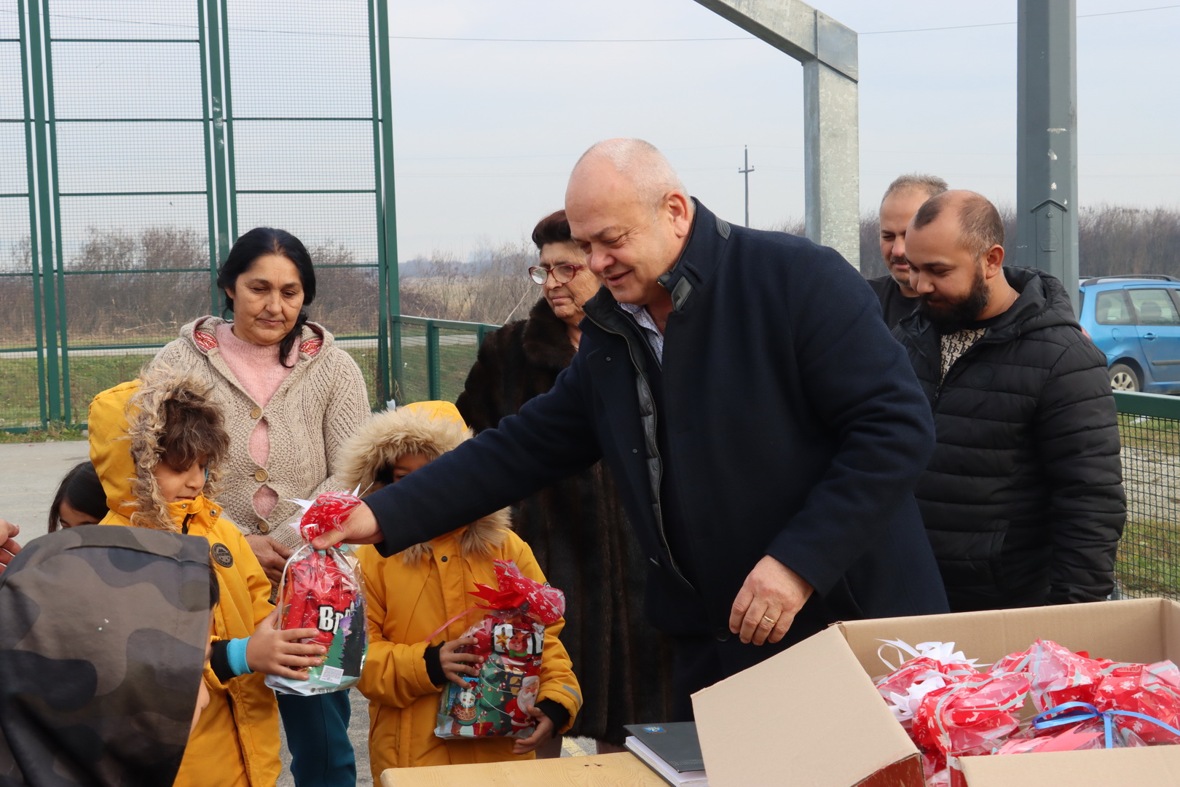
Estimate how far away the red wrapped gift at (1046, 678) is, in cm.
152.3
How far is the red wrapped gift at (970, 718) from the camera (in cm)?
145.9
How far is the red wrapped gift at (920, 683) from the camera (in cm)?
155.7
